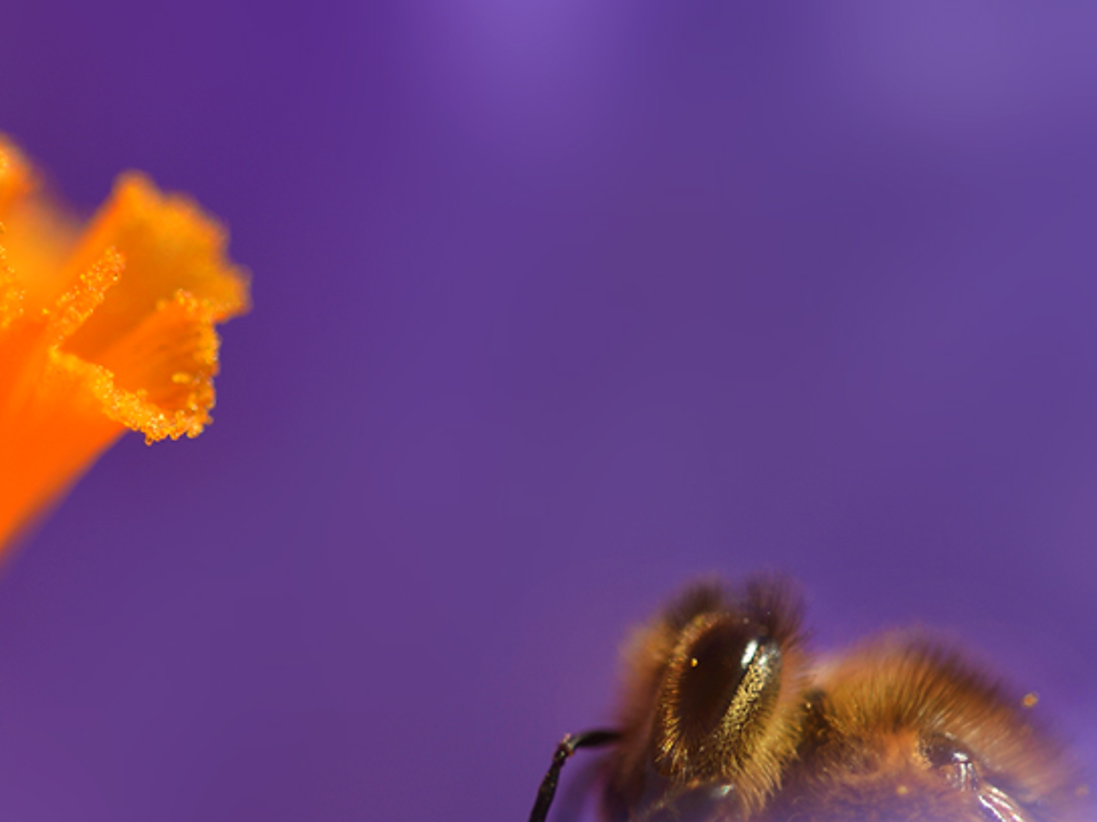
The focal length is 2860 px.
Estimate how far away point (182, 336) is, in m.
0.050
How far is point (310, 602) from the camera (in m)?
0.059
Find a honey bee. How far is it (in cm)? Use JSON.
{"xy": [811, 790], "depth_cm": 5.4}
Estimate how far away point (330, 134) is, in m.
0.058
